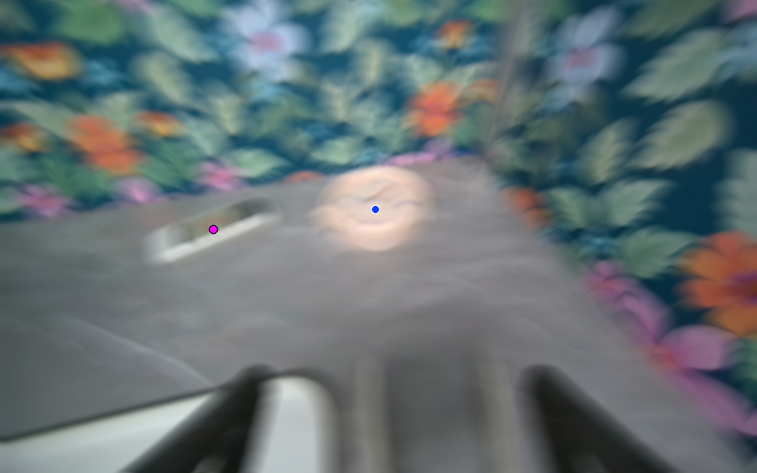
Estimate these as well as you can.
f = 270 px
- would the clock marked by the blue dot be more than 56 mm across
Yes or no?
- Yes
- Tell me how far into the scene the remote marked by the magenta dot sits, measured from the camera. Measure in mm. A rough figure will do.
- It's roughly 336 mm from the lens.
